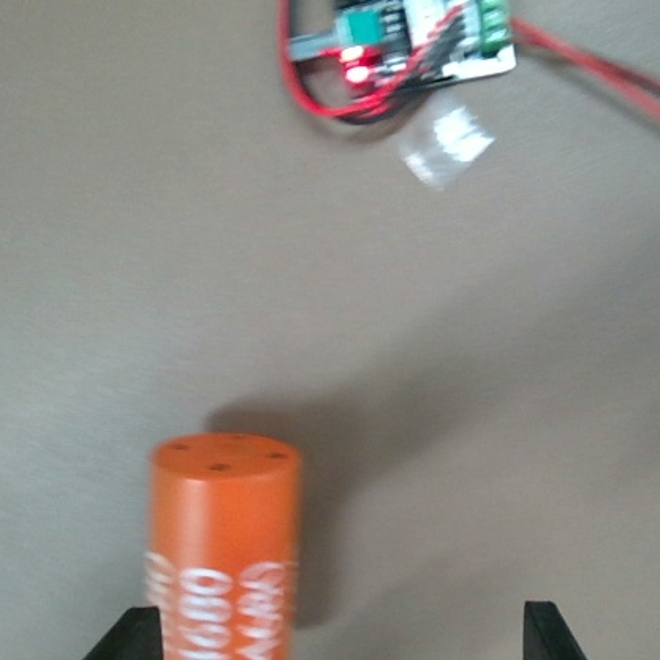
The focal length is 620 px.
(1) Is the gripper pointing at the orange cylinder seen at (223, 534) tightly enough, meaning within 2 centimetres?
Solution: No.
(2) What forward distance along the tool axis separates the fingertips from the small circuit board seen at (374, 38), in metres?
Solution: 0.030 metres in the pointing direction.
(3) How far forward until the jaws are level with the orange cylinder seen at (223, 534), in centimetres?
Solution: That'd be 1.8 centimetres.
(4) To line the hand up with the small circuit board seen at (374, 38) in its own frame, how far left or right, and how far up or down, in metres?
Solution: It's 0.007 metres right and 0.163 metres up.
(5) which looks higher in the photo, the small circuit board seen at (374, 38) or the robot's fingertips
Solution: In the photo, the small circuit board seen at (374, 38) appears higher than the robot's fingertips.
